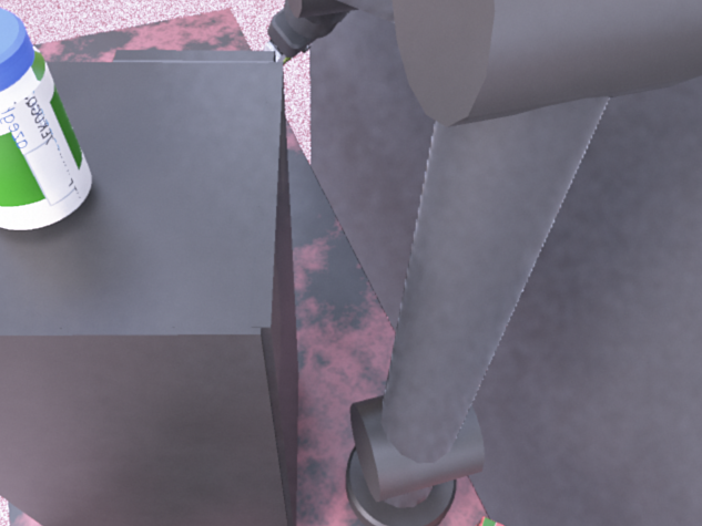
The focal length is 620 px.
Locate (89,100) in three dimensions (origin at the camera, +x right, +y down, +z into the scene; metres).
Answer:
(-0.167, -0.104, 0.391)

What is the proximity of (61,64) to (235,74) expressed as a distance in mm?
118

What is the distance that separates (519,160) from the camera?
0.881 feet

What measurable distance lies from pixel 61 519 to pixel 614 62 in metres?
0.56

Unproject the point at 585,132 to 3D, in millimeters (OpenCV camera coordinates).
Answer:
(99, -56, 266)

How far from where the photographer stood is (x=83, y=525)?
1.835 ft

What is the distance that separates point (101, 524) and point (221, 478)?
0.18 metres

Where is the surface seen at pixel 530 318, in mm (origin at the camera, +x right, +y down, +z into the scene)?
(245, 76, 852)

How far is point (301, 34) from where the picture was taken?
708 millimetres

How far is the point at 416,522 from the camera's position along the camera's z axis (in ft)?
2.17

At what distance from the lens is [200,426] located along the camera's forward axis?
382mm

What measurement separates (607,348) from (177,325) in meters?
0.56

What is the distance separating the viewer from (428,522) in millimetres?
661

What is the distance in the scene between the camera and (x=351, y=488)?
67.9cm

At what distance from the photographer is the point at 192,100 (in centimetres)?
39.5

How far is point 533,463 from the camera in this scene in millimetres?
965

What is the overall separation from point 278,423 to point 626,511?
1.881ft
